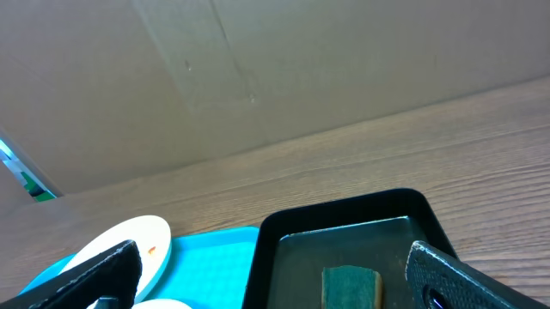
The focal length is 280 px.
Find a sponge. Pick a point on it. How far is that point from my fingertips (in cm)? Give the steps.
Where the fingertips would meet: pixel (272, 255), depth: about 9.5 cm
Sponge: pixel (351, 286), depth: about 24.0 cm
Forward = object depth - fingertip depth = 24.0 - 9.5 = 14.5 cm
Right of the fingertips: about 6.9 cm
Down from the fingertips: about 8.0 cm
Distance = sqrt(forward^2 + right^2 + down^2) = sqrt(14.5^2 + 6.9^2 + 8.0^2) = 17.9 cm
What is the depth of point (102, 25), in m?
0.568
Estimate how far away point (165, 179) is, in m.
0.687
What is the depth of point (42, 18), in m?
0.581
